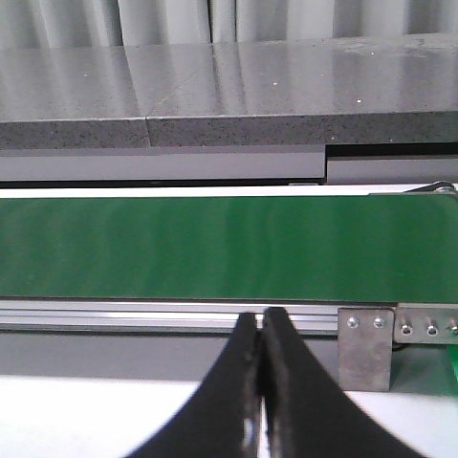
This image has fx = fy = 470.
Width of the metal bracket at 365,328 please.
Answer:
~0.032 m
